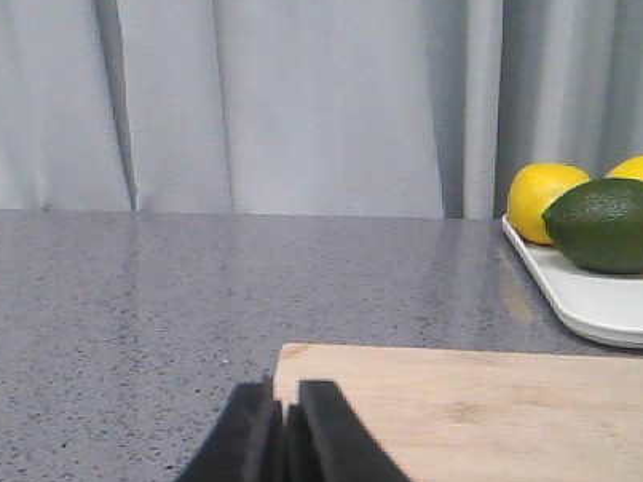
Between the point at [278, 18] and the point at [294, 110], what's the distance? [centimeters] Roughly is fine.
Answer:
8 centimetres
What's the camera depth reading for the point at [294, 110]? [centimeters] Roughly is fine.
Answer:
69 centimetres
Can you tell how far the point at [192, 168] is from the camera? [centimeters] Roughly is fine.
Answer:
69 centimetres
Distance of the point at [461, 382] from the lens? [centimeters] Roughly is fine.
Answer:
35 centimetres
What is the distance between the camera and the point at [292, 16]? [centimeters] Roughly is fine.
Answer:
66 centimetres
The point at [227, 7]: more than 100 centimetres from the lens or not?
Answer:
no
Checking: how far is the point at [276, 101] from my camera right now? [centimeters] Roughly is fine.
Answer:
68 centimetres
